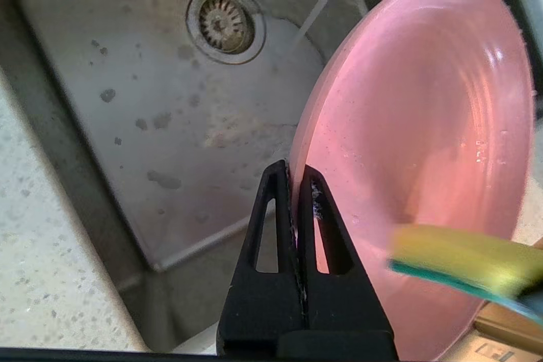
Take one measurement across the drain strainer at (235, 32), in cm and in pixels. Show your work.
Real span ≈ 10.6 cm
Opposite edges: (189, 32), (264, 32)
Span in pixels = 264 - 189 = 75 px
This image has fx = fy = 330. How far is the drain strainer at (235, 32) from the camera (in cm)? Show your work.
Distance from the camera = focal length · real span / span in pixels = 330 · 10.6 / 75 = 46.6 cm
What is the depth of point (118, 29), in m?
0.397
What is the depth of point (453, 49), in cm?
17.4
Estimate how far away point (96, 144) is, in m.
0.376
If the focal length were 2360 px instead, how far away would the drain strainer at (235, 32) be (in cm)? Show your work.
Distance from the camera = focal length · real span / span in pixels = 2360 · 10.6 / 75 = 333.5 cm
